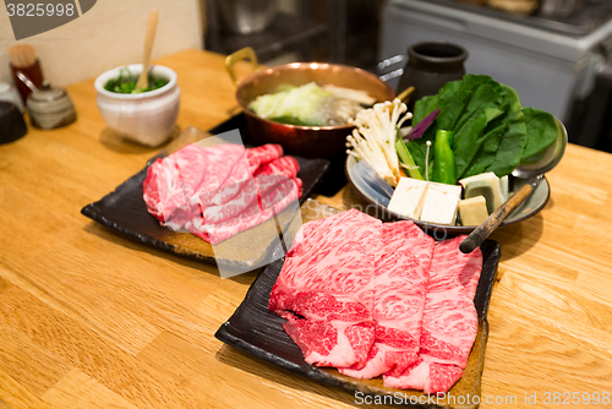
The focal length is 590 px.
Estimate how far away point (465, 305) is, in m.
0.544
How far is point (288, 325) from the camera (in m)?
0.550
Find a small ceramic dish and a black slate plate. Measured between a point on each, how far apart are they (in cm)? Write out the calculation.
Small ceramic dish: at (442, 229), depth ≈ 60.9 cm
Black slate plate: at (189, 244), depth ≈ 63.8 cm
Gap across the image ≈ 26.9 cm
Depth gap = 63.8 − 60.9 = 2.9 cm
Total distance = √(gap across the image² + depth gap²) = √(26.9² + 2.9²) = 27.1 cm
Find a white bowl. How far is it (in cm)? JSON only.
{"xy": [141, 107], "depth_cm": 76.9}
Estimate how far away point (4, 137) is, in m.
0.824
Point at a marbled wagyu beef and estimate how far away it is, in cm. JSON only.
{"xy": [220, 189], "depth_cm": 66.6}
